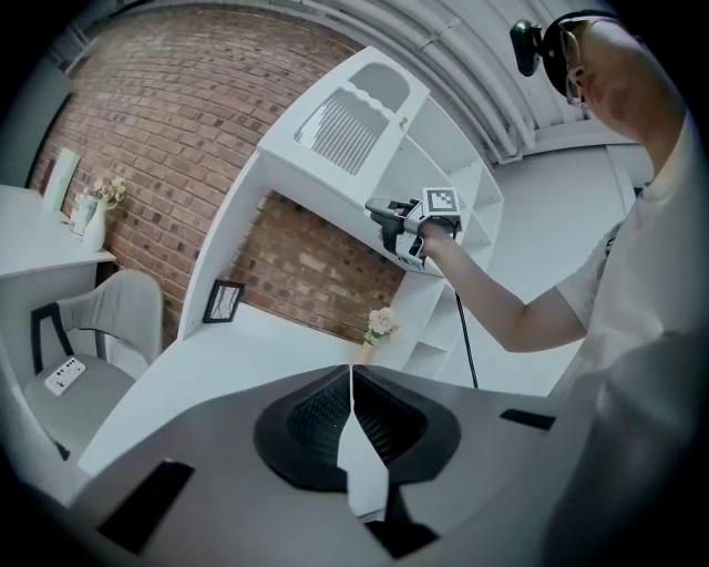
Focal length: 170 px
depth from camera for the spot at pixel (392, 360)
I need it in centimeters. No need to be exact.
Approximately 64 cm.
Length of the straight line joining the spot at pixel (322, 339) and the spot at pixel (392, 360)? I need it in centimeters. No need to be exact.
I'd say 30 cm.
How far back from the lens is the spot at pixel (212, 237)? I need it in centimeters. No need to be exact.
The camera is 30 cm from the spot at pixel (212, 237).
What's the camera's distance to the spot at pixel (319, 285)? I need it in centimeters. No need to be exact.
73 cm, roughly.
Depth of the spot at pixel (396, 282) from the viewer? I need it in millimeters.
The camera is 887 mm from the spot at pixel (396, 282).
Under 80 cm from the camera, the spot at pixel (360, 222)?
Yes
